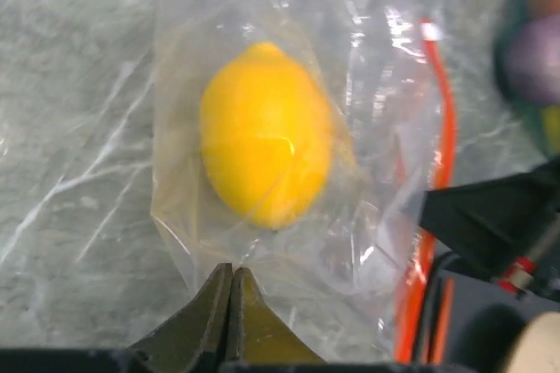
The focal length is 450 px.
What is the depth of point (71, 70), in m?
0.221
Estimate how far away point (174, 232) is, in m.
0.250
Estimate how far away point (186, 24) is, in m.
0.252
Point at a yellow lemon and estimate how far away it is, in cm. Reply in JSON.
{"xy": [266, 116], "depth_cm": 22.3}
